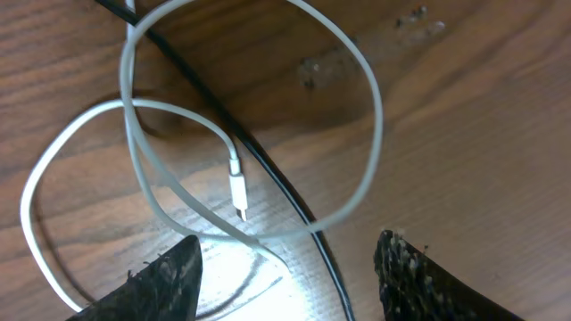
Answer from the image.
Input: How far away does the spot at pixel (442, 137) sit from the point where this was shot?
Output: It's about 0.165 m away.
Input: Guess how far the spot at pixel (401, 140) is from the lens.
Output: Close to 0.161 m.
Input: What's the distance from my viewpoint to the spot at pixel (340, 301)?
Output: Depth: 0.173 m.
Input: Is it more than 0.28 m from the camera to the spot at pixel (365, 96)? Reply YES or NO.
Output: NO.
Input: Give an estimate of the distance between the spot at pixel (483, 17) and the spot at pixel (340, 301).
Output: It's about 0.180 m.
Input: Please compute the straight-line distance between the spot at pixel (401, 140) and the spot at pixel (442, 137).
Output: Roughly 0.026 m in a straight line.
